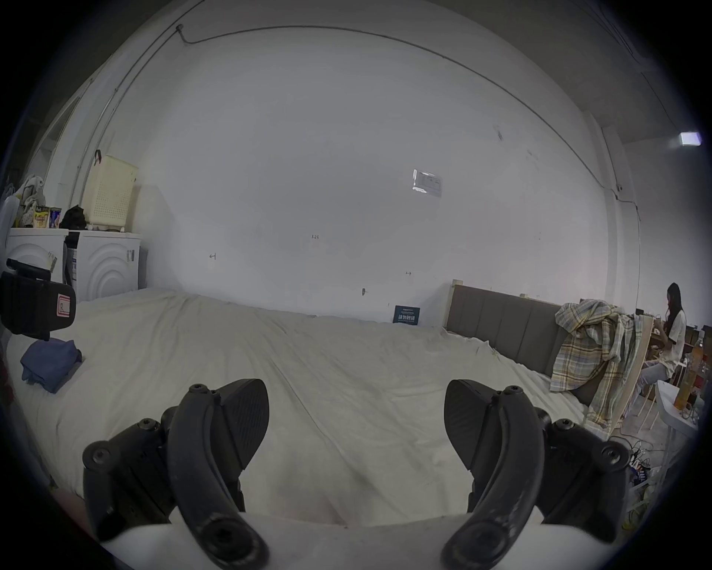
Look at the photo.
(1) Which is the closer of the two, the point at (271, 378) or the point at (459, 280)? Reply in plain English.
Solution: The nearer one is the point at (271, 378).
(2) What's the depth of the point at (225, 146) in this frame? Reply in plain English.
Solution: Roughly 1.03 meters from the viewpoint.
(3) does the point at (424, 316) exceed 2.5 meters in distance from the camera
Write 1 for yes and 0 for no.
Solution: 0
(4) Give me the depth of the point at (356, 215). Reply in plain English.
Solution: I'd estimate 1.23 meters.
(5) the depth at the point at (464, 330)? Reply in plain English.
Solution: The camera is 1.07 meters from the point at (464, 330).
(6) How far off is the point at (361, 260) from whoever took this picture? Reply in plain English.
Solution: That's 1.27 meters.
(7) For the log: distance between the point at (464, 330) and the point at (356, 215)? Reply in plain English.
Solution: Around 0.92 meters.
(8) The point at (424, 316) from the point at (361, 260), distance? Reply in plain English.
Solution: Approximately 0.57 meters.
